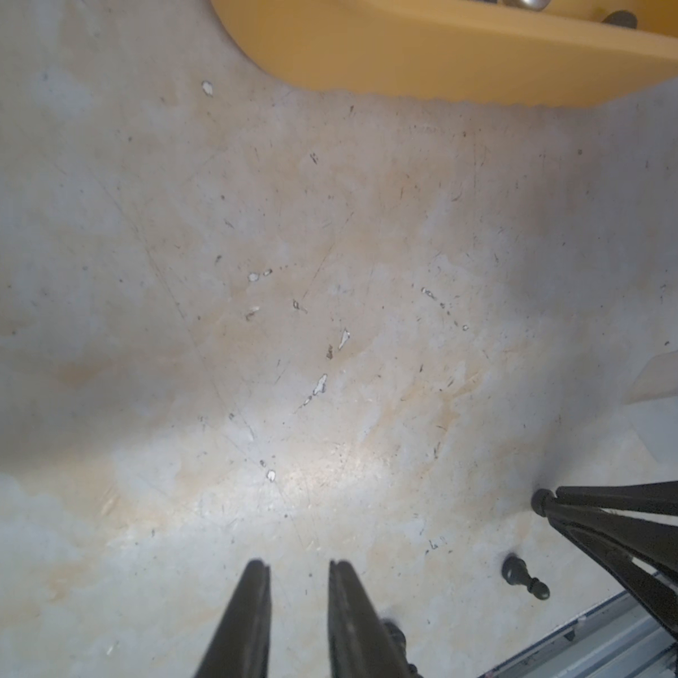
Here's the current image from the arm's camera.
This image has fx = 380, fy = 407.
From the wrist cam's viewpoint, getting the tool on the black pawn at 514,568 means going down.
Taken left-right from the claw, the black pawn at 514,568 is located 13.5 cm right.
